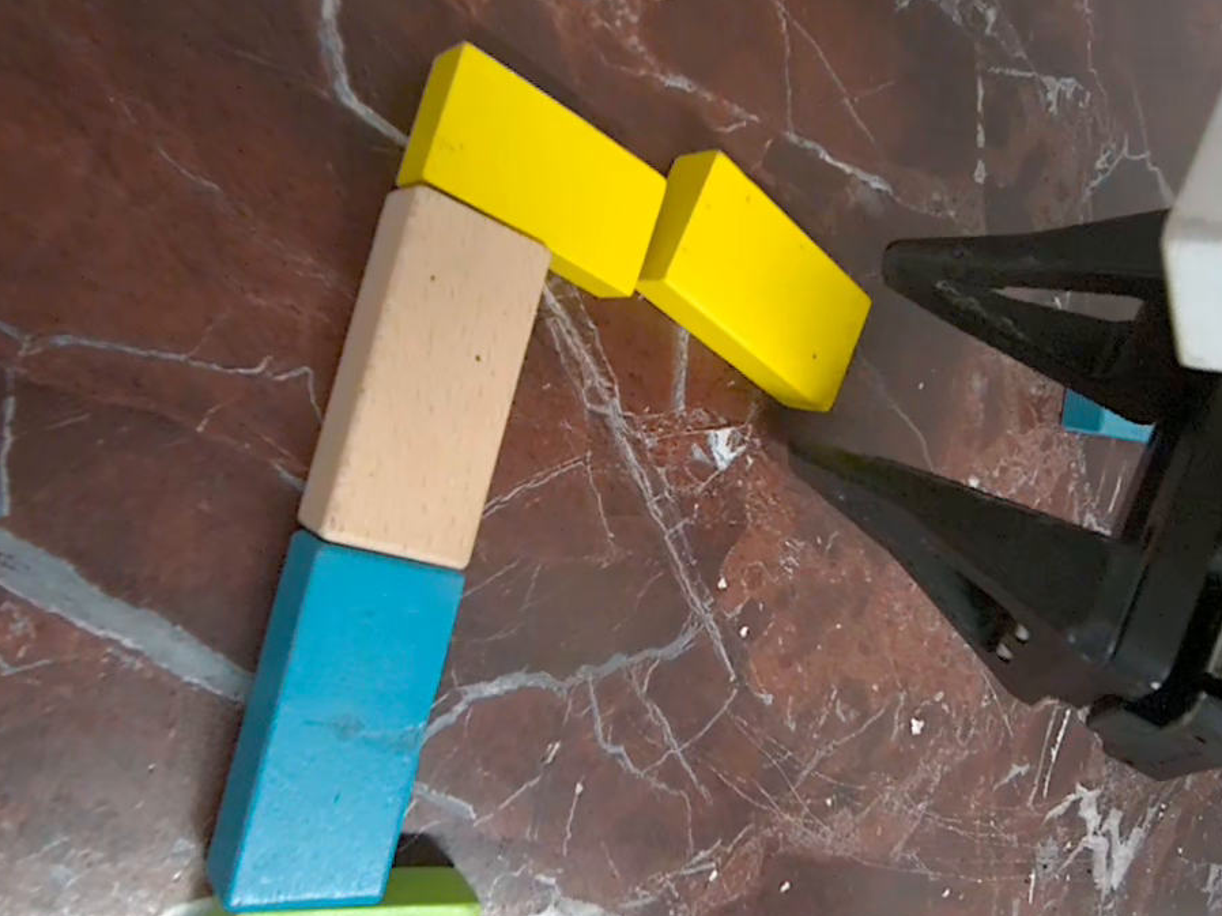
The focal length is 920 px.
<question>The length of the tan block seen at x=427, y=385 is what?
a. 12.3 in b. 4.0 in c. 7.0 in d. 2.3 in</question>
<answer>d. 2.3 in</answer>
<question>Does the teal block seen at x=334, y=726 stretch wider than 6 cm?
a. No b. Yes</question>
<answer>a. No</answer>
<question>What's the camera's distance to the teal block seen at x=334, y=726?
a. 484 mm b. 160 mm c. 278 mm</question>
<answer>b. 160 mm</answer>
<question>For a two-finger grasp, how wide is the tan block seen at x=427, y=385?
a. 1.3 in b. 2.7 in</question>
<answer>a. 1.3 in</answer>
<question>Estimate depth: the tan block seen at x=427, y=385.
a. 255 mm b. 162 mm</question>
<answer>b. 162 mm</answer>
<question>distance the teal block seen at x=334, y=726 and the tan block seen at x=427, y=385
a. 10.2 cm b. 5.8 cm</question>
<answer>b. 5.8 cm</answer>
